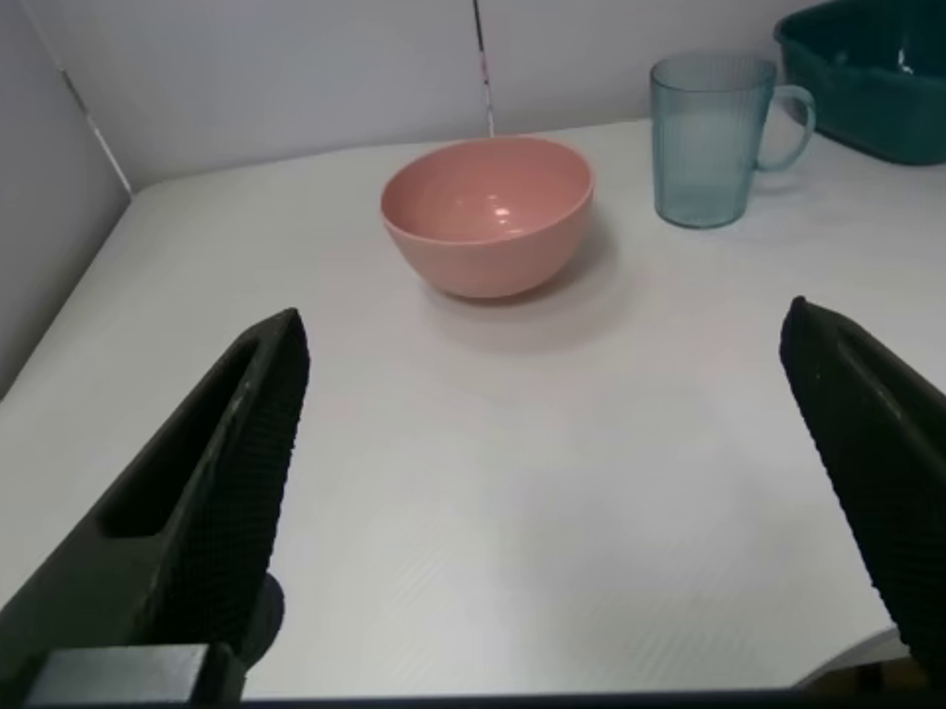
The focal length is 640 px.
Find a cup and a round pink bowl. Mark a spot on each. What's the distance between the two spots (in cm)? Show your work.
Cup: at (700, 117), depth ≈ 42.5 cm
Round pink bowl: at (487, 203), depth ≈ 49.9 cm
Offset in the image plane ≈ 14.9 cm
Depth offset = 49.9 - 42.5 = 7.4 cm
Total distance = √(offset in the image plane² + depth offset²) = √(14.9² + 7.4²) = 16.6 cm
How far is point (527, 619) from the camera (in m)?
0.282
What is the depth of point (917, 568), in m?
0.082
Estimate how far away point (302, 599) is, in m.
0.303
